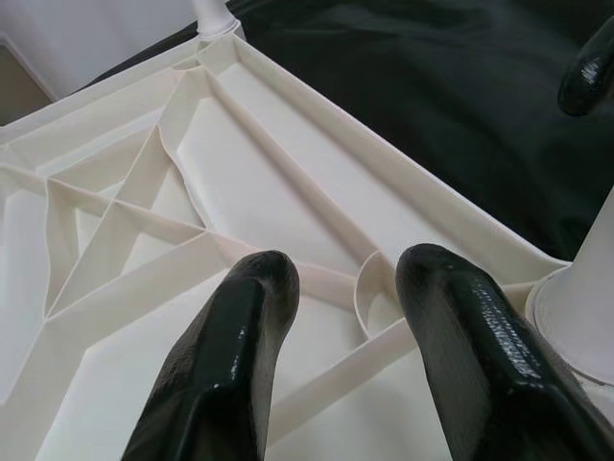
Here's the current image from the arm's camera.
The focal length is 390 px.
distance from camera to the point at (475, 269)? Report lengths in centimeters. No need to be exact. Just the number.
8
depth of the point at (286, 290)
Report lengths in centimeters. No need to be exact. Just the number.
9
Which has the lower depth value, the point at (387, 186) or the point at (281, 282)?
point at (281, 282)
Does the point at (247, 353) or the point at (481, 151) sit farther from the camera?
point at (481, 151)
